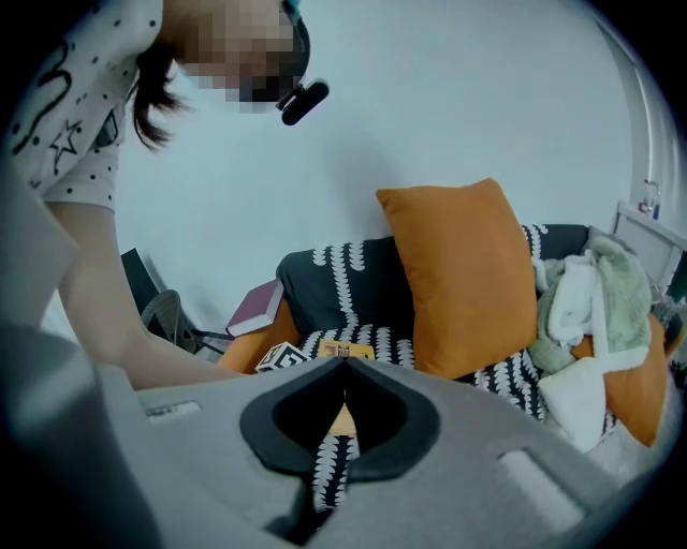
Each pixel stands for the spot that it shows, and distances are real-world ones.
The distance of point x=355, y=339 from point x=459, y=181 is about 63.1 cm.
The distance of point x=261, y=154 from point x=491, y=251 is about 73.0 cm.
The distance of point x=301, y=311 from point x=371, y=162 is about 58.0 cm.
